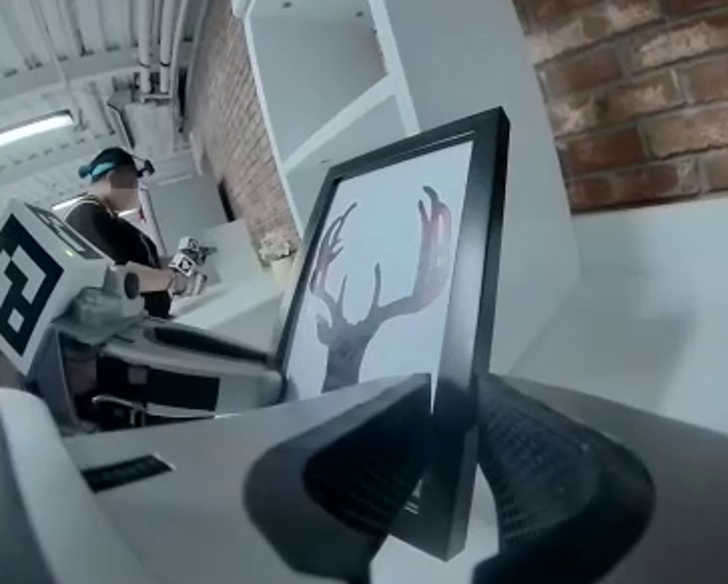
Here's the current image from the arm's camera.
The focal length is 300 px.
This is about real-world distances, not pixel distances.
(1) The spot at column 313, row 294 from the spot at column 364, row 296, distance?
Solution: 40 mm.
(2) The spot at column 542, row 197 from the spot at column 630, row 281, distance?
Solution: 150 mm.
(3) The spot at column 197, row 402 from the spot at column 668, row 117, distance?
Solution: 527 mm.
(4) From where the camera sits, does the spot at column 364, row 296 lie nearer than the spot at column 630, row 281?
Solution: Yes.
